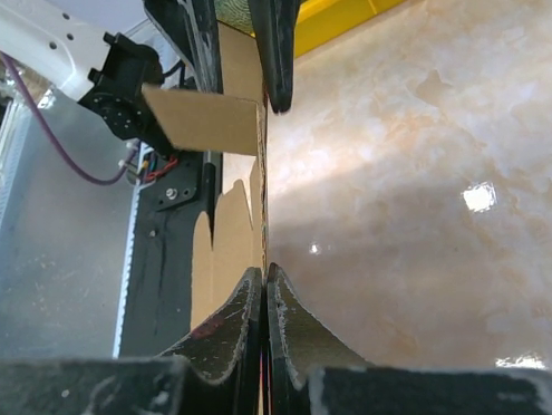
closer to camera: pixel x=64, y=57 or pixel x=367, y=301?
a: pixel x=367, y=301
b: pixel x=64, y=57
a
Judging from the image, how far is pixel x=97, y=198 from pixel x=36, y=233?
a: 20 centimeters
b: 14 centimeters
b
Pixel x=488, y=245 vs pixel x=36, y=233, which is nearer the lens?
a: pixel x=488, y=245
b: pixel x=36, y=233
a
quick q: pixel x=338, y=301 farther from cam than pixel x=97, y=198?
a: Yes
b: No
b
